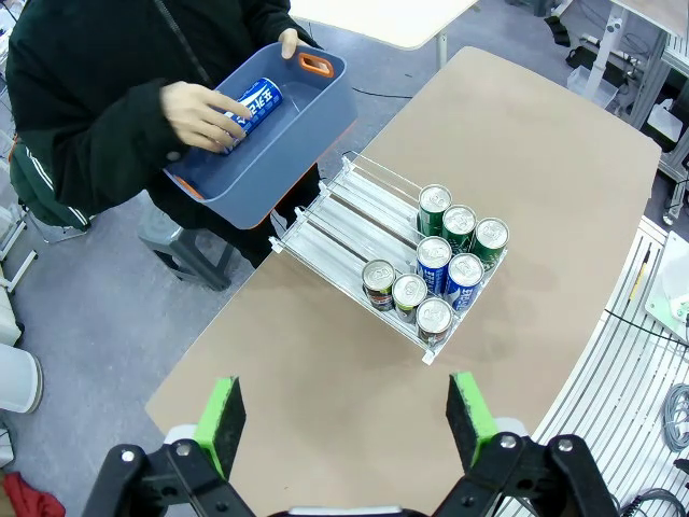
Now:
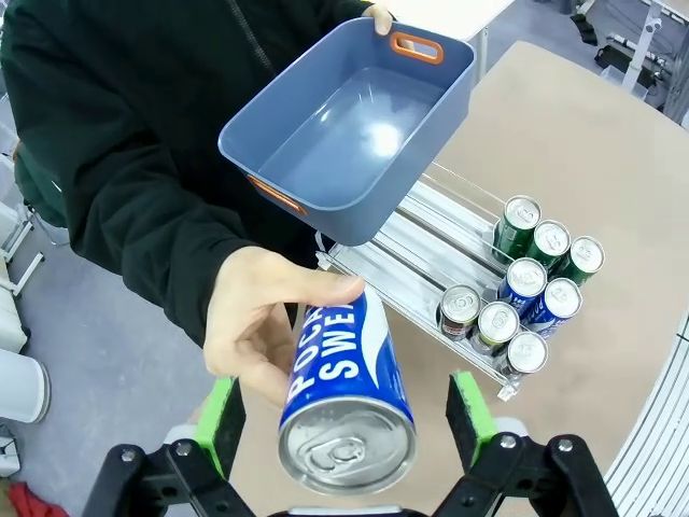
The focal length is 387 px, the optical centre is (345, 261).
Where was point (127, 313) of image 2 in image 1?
[116, 306]
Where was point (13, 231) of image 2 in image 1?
[7, 230]
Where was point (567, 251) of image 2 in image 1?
[472, 230]
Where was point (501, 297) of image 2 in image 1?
[417, 271]
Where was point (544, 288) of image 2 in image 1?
[448, 261]
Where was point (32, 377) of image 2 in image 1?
[26, 369]
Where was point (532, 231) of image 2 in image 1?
[441, 214]
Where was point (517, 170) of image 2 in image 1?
[449, 165]
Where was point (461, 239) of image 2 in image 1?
[393, 225]
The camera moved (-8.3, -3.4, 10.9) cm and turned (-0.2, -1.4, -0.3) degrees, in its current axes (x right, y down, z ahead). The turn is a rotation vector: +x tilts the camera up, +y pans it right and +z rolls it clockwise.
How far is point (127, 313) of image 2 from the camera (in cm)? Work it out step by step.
Same point in image 1: (116, 306)
Lens distortion: too large to triangulate
Depth by eye ≈ 174.9 cm
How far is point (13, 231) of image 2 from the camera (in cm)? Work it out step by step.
Same point in image 1: (7, 230)
Lens distortion: too large to triangulate
Depth by eye ≈ 216.5 cm
